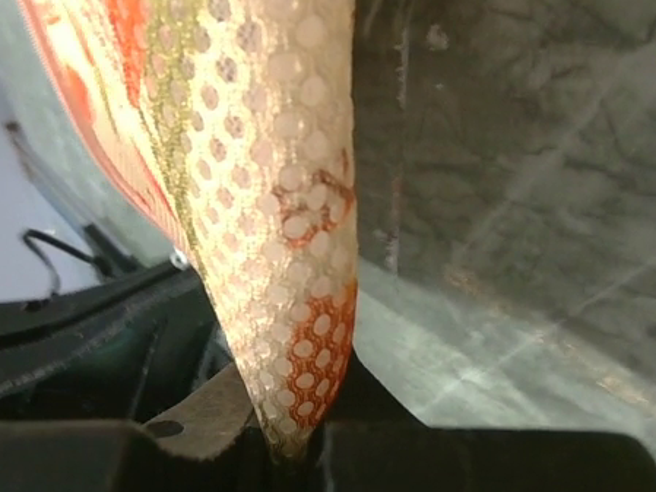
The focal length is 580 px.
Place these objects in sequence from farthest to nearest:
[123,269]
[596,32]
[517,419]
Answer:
[123,269] > [517,419] > [596,32]

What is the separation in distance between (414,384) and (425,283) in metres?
0.053

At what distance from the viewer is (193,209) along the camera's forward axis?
0.250 feet

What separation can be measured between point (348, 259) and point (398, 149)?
0.262 ft

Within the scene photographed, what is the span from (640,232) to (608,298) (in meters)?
0.019

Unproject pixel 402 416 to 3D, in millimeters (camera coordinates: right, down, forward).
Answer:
(10, 24, 80)

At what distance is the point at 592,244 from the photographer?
12.0 cm

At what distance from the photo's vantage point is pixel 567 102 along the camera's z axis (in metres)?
0.109

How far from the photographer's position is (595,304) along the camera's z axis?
12.7 cm

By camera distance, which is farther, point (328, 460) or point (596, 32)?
point (596, 32)

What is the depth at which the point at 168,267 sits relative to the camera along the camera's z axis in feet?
0.727

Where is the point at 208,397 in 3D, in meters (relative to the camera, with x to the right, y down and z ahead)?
(-0.018, 0.023, 0.087)

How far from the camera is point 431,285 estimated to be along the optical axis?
17.0 cm

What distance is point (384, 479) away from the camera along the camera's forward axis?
0.102ft

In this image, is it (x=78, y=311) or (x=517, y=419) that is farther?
(x=78, y=311)

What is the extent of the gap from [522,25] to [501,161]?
0.099ft

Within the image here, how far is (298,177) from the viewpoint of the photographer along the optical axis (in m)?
0.069

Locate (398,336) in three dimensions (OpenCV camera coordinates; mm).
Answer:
(24, 32, 200)

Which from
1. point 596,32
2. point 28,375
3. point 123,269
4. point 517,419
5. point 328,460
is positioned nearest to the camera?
point 328,460

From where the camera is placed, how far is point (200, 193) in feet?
0.241

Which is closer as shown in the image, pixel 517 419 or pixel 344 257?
pixel 344 257

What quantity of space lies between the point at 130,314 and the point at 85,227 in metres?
0.350

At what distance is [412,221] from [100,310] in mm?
127
